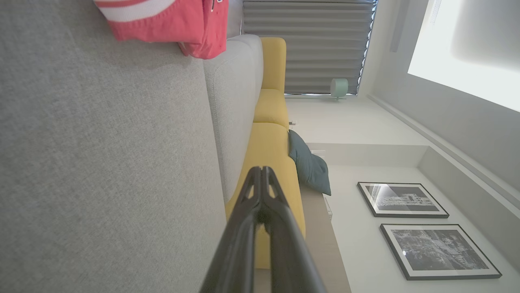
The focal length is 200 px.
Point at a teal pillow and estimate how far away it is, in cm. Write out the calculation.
Pixel: (311, 165)
Endpoints: (298, 135), (320, 192)
Span in the image = √((320 - 298)² + (192 - 135)²) = 61 px
Real span ≈ 45.8 cm
Distance = focal length · real span / span in the image = 200 · 45.8 / 61 = 150.2 cm
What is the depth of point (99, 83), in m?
0.141
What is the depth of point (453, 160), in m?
1.785
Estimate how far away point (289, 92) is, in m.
3.758
